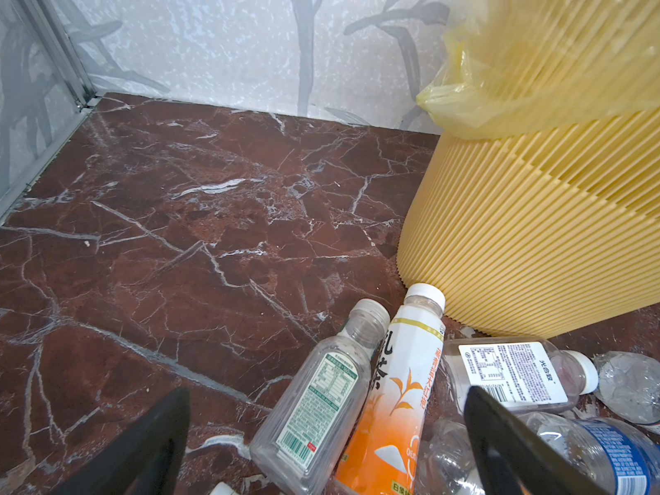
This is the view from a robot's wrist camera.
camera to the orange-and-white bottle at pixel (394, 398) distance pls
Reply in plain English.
In this image, the depth of the orange-and-white bottle at pixel (394, 398) is roughly 225mm.
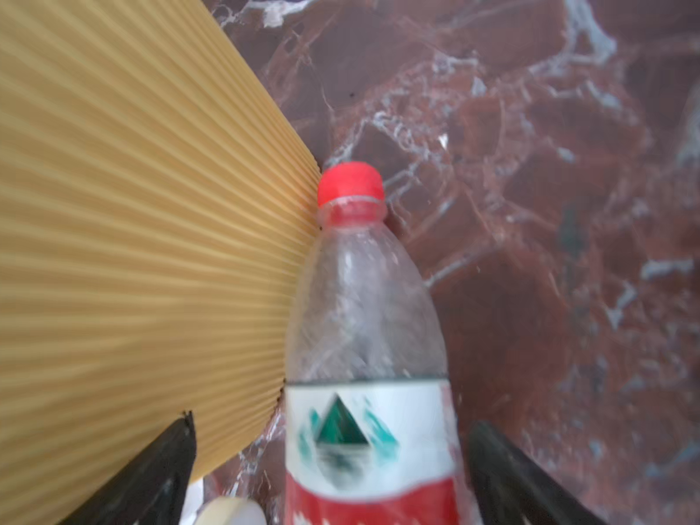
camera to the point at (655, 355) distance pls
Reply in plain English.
In this image, the depth of the point at (655, 355) is roughly 117mm.
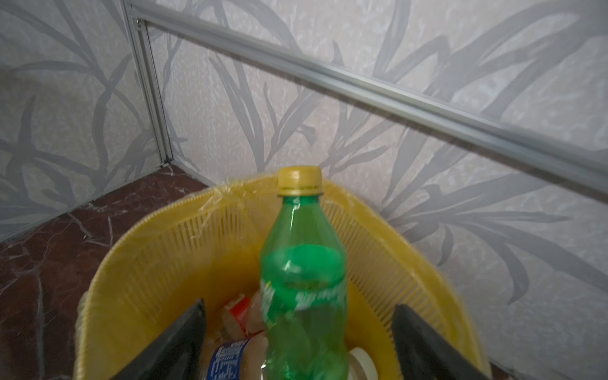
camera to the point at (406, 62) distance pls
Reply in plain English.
In this image, the depth of the point at (406, 62) is roughly 313mm.
